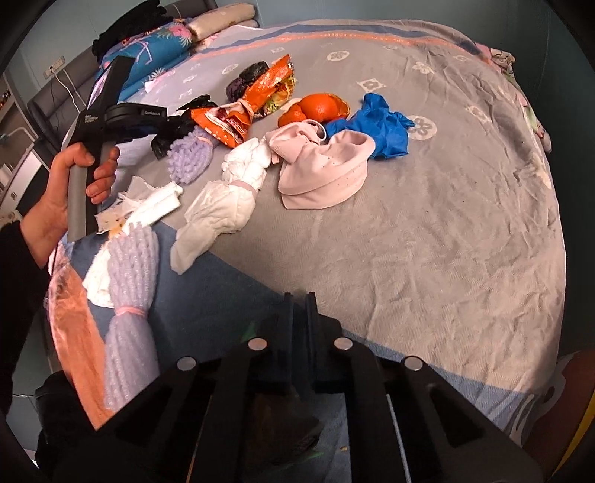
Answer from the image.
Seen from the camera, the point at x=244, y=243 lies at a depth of 7 in.
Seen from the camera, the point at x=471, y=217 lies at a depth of 5 in.
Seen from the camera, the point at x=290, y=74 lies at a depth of 9 in.
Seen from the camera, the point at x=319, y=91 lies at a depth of 11 in.
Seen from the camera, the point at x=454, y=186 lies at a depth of 6 in.
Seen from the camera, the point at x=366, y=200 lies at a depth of 7 in.
